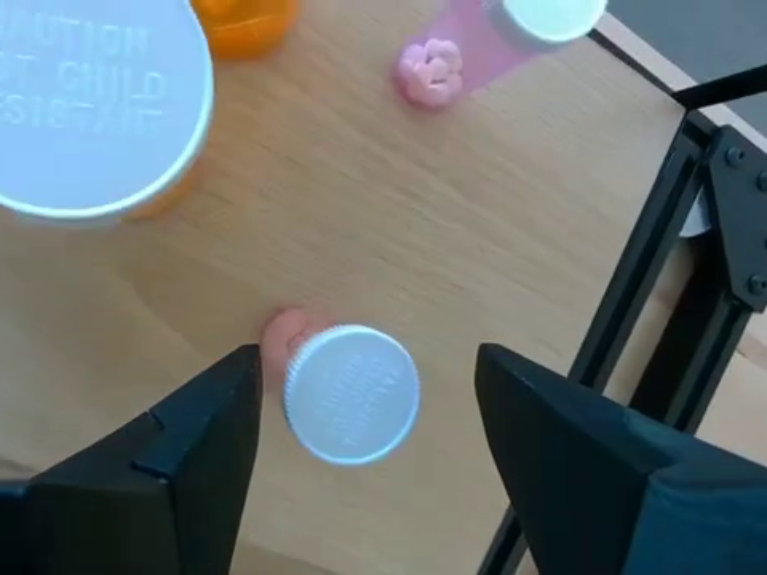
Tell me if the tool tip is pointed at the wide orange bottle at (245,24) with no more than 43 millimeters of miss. no
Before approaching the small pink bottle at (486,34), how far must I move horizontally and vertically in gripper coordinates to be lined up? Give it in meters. It's 0.023 meters to the right and 0.068 meters up in the gripper's frame.
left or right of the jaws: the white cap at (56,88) Left!
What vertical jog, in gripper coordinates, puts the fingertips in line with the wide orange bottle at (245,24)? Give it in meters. It's 0.073 meters up in the gripper's frame.
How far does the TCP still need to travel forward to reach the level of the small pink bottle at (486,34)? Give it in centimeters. The small pink bottle at (486,34): 3.1 centimeters.
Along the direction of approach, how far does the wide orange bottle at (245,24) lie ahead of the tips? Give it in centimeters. The wide orange bottle at (245,24): 6.0 centimeters.
